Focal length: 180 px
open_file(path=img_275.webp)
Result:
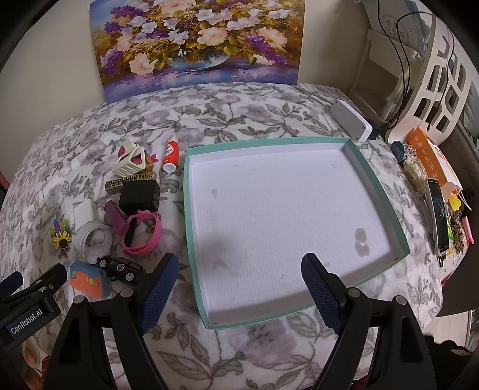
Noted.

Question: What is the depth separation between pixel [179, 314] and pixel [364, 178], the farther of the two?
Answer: 9.3 cm.

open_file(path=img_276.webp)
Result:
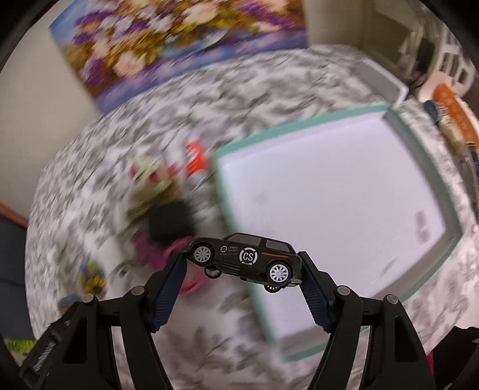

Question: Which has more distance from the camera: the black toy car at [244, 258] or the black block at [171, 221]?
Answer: The black block.

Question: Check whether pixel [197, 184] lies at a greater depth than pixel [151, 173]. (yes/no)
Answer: Yes.

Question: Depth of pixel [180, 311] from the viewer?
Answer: 17.5 cm.

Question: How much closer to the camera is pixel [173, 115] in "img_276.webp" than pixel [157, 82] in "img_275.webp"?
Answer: 11.6 cm.

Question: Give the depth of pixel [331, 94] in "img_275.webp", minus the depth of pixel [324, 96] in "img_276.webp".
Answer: 19.1 cm.

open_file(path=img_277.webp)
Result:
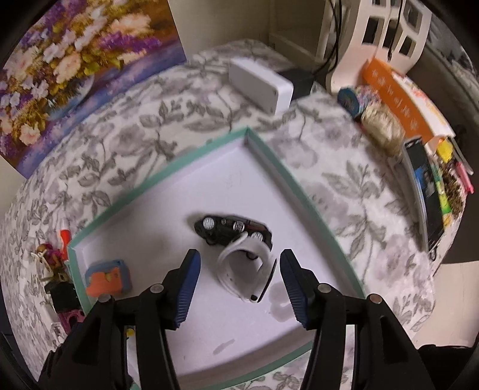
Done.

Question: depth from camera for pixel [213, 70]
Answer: 28.0 cm.

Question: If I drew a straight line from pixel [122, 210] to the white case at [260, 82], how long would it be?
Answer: 24.1 cm.

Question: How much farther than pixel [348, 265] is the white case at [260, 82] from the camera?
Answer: 5.8 cm.

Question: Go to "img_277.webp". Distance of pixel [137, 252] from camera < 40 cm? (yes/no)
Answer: Yes.

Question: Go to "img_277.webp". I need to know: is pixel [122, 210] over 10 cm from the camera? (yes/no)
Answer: Yes.

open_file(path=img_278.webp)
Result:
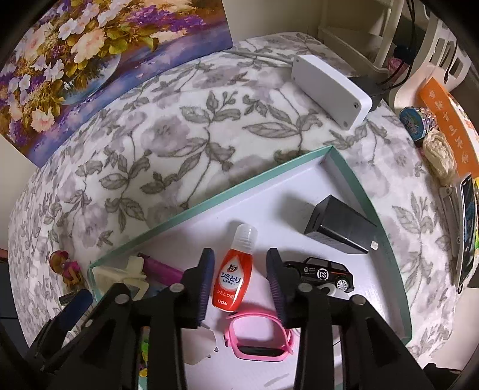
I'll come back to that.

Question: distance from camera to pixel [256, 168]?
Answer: 18.5 cm.

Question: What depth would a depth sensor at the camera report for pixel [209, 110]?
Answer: 21.3 cm.

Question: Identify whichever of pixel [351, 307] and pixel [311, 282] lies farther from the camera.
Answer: Pixel [311, 282].

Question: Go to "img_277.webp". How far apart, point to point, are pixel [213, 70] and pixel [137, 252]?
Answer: 33.2 cm.

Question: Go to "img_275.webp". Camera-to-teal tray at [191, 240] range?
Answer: 19.0 cm.

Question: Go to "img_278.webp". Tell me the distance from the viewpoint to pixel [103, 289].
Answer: 12.3 cm.

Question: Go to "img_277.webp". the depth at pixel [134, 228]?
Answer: 19.6 cm.

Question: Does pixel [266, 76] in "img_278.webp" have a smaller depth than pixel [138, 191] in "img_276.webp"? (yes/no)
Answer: No.

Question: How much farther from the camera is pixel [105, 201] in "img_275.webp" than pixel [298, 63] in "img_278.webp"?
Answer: 6.1 cm.

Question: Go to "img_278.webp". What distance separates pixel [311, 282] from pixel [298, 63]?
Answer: 25.0 cm.

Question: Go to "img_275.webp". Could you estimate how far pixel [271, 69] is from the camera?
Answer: 40.0 cm.

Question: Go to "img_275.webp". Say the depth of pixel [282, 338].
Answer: 16.1 cm.

